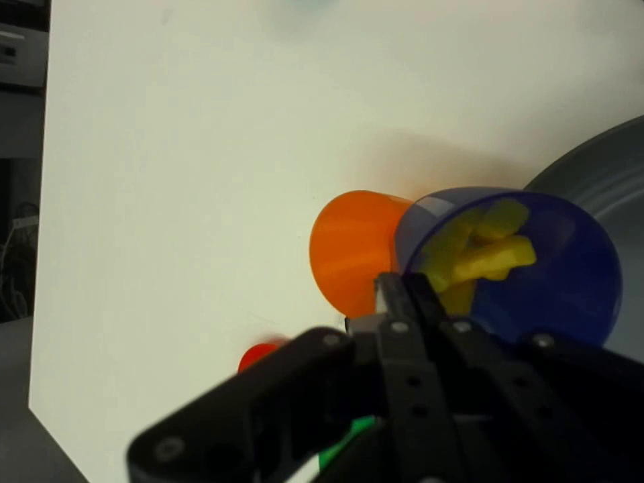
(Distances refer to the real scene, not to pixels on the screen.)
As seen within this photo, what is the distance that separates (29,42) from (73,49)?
185.5cm

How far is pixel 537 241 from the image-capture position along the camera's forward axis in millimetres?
201

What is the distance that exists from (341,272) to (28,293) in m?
2.85

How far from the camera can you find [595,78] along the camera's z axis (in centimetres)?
28.1

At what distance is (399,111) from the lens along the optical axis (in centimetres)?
35.5

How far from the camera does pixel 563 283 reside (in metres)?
0.20

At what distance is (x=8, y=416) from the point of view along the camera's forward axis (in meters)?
1.35

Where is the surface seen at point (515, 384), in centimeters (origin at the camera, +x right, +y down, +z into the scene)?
(3.8, 2.8, 9.8)

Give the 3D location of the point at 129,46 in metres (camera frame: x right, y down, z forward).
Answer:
(-0.216, -0.219, 0.548)

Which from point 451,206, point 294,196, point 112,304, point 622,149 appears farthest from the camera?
point 112,304

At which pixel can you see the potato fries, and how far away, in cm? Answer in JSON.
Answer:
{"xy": [481, 262], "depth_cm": 19.9}

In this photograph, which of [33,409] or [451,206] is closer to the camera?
[451,206]

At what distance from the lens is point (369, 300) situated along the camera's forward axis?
315 millimetres

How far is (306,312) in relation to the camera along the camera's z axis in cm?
43.0

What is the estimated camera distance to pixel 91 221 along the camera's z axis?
0.64 meters

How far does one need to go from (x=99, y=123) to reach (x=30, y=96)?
2123 mm

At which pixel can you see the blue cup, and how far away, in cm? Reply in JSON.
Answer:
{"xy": [549, 288], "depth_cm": 19.9}

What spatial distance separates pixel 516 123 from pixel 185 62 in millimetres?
333

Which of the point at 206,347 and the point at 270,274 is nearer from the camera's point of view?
the point at 270,274
